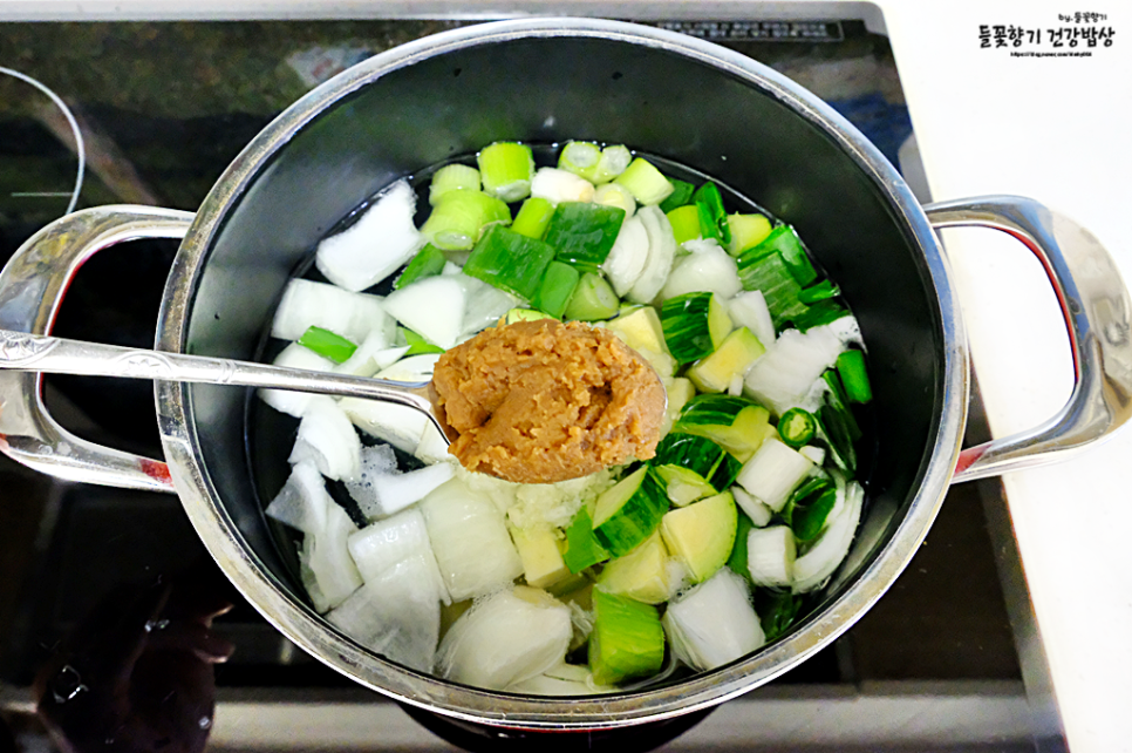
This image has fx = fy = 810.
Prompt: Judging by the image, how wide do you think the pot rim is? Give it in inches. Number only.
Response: 8.2

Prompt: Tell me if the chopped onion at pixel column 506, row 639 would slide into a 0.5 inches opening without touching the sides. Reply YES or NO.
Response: NO.

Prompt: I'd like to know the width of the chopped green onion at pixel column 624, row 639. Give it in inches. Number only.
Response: 0.9

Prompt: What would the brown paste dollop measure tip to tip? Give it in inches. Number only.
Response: 2.4

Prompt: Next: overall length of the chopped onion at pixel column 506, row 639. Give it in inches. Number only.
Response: 1.7

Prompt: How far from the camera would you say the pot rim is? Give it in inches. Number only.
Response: 7.7

